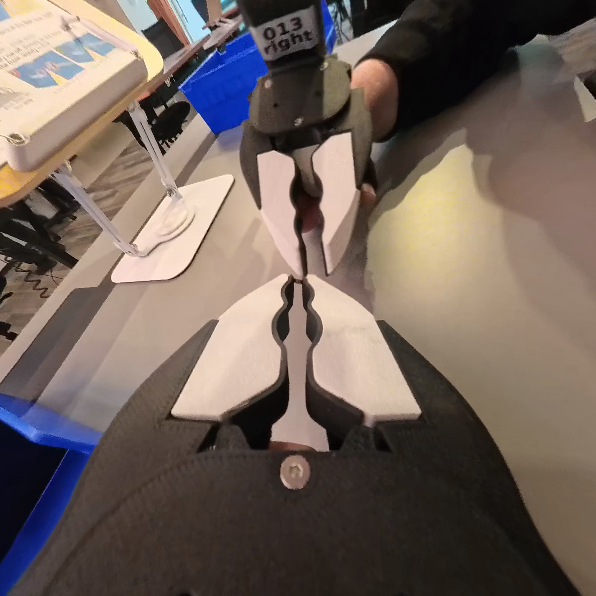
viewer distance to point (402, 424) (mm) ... 61
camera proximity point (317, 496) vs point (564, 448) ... point (317, 496)
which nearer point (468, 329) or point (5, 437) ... point (468, 329)
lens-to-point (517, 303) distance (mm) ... 168
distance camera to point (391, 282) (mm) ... 211
